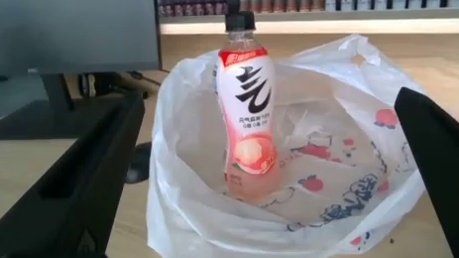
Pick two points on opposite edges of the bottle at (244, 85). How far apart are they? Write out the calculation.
Real size: about 19.7 cm
Edges: (239, 13), (253, 199)
Apparent size = sqrt((253 - 239)^2 + (199 - 13)^2) = 187 px
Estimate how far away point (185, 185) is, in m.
0.310
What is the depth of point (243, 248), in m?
0.261
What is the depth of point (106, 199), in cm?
8.7
